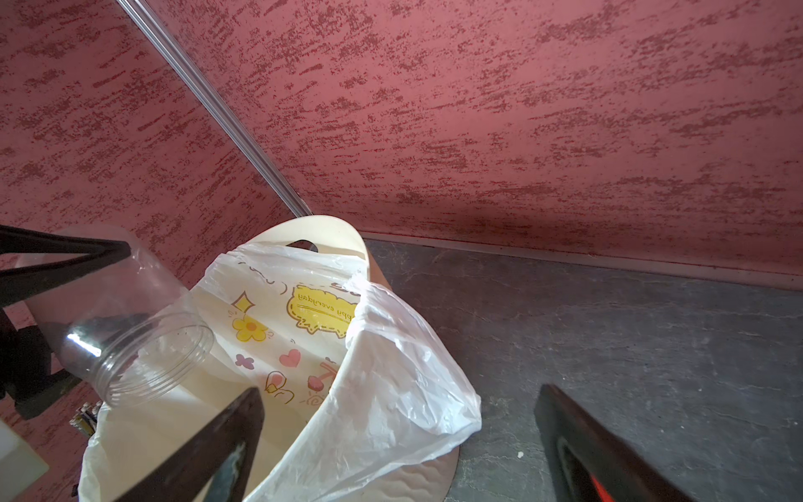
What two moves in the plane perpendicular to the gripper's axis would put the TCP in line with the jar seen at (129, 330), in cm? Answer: left 18 / down 4
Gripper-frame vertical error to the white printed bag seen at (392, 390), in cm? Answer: down 7
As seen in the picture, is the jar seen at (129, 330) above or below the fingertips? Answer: above
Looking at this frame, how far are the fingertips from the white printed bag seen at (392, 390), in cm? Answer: 10
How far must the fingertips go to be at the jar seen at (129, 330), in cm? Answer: 20
